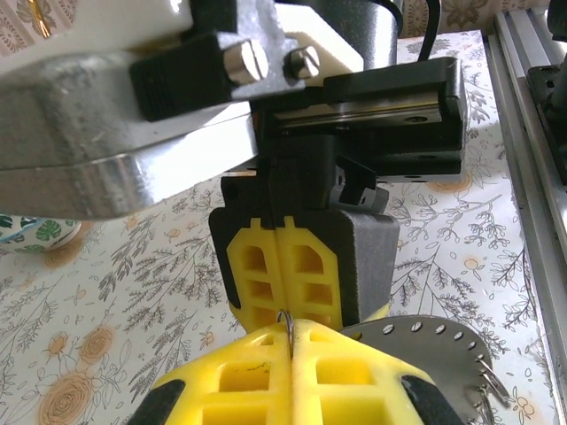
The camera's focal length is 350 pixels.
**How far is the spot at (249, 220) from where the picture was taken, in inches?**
Somewhere near 4.5 in.

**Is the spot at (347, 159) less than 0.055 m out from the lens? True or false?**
false

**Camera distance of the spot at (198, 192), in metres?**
The depth is 0.388 m.

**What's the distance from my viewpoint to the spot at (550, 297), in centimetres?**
22.4 cm or so.

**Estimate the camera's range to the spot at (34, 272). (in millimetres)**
That's 357 mm.

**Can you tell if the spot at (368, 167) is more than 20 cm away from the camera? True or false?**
false

